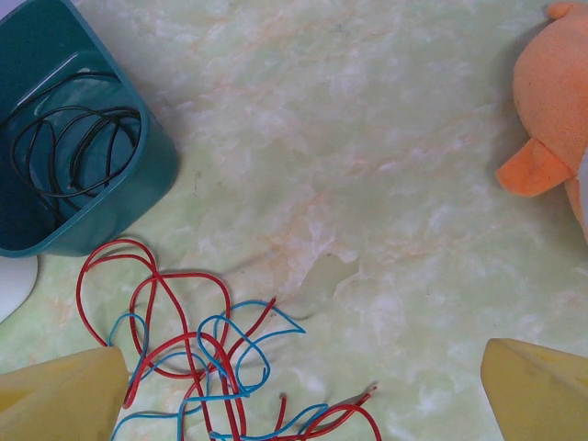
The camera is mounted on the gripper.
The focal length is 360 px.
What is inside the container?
A coiled black cable
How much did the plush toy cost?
I can't tell its price from the photo.
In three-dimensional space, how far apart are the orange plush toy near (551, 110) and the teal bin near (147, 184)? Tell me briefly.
Roughly 28.3 cm in a straight line.
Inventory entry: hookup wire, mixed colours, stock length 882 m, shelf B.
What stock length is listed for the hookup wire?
The listed stock length is 882 m.
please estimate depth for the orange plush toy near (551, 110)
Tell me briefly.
Estimated at 20.9 cm.
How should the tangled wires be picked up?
Gently, loosening tangles without yanking
